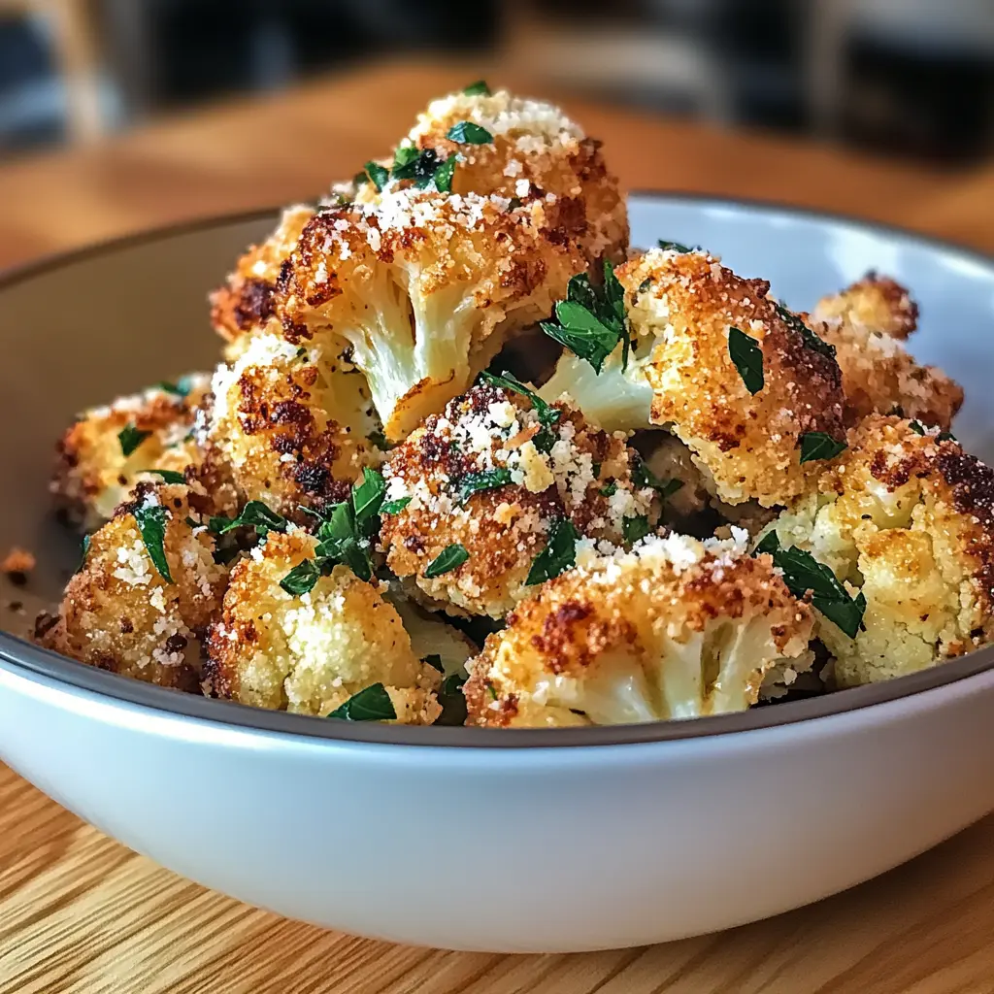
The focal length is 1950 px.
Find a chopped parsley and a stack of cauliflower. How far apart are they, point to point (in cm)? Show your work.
Chopped parsley: at (591, 319), depth ≈ 32.8 cm
Stack of cauliflower: at (526, 466), depth ≈ 31.5 cm
Offset in the image plane ≈ 2.7 cm
Depth offset = 32.8 - 31.5 = 1.3 cm
Distance = sqrt(offset in the image plane^2 + depth offset^2) = sqrt(2.7^2 + 1.3^2) = 3.0 cm
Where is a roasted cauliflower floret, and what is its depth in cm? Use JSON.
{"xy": [644, 640], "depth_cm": 29.1}
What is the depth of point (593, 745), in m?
0.258
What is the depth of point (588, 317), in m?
0.328
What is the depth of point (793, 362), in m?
0.320
